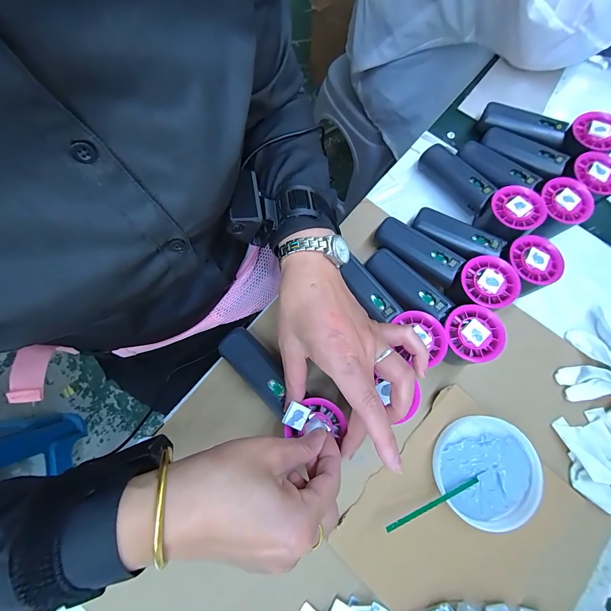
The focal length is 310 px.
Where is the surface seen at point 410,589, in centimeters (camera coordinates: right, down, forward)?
(10.0, 27.0, 29.4)

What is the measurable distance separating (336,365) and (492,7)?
55.0cm

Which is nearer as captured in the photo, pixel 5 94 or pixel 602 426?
pixel 5 94

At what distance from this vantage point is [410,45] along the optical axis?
552mm

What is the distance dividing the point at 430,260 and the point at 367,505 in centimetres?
26.5

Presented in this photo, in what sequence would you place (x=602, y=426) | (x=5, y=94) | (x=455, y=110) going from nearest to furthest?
(x=5, y=94) < (x=602, y=426) < (x=455, y=110)

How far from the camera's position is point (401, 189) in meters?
0.410

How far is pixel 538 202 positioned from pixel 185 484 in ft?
1.390

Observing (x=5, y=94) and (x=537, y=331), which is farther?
(x=537, y=331)

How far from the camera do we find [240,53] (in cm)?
19.7

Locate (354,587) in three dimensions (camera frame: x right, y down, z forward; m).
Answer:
(0.047, 0.266, 0.292)

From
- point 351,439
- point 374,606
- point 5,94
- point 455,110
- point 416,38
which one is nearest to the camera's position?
point 5,94

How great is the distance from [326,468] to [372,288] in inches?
7.13

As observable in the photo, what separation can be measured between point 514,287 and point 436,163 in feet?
0.601

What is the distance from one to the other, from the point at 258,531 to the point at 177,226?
0.641ft

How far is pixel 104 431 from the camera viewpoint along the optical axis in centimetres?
99.5

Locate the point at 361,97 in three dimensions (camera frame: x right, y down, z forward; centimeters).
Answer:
(12.6, -46.9, 69.4)

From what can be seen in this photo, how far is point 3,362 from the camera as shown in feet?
3.362

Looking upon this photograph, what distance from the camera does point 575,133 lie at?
0.376 meters

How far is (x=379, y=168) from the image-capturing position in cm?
82.0

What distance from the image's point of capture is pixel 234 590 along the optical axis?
0.945 ft

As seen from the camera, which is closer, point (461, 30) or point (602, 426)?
point (602, 426)

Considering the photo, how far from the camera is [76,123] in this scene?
143 mm
